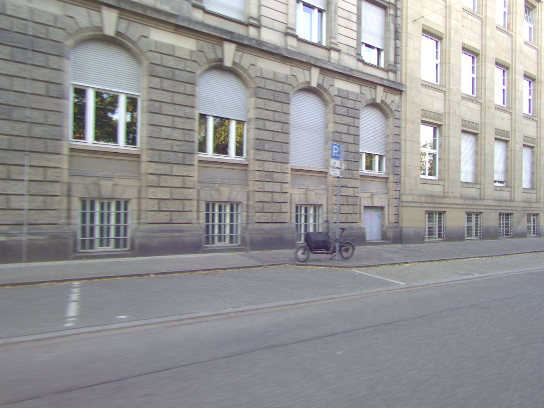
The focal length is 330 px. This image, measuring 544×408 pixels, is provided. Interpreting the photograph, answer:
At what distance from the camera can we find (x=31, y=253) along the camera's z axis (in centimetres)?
817

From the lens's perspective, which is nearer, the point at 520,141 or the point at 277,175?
the point at 277,175

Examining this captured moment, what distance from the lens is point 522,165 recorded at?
2176cm

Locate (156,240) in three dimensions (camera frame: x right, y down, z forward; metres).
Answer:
(-3.34, 1.02, 9.70)

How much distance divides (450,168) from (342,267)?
36.9 feet

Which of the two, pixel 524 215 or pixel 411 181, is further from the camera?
pixel 524 215

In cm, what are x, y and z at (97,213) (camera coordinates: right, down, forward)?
(-485, 24, 928)

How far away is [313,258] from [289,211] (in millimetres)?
3036

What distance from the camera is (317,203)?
13.2 m

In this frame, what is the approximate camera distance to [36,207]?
8.32 m

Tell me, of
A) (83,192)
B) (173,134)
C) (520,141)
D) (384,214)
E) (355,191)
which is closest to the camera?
(83,192)

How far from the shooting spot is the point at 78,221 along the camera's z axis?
29.8ft

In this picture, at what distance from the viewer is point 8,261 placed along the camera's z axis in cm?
795

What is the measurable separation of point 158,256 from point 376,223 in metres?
9.64

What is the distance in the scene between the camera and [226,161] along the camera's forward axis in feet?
36.6

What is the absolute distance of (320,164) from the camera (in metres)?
13.4

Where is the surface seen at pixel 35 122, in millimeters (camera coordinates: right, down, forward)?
(-5888, -1957, 8329)

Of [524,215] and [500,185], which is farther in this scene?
[524,215]

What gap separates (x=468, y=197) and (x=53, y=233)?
1860 cm

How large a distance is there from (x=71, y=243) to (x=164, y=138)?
3.76 meters

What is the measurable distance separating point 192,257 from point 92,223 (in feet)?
11.0

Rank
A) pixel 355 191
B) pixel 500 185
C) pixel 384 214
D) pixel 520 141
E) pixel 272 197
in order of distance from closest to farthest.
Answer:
pixel 272 197 < pixel 355 191 < pixel 384 214 < pixel 500 185 < pixel 520 141

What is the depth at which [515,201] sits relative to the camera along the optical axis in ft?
67.3
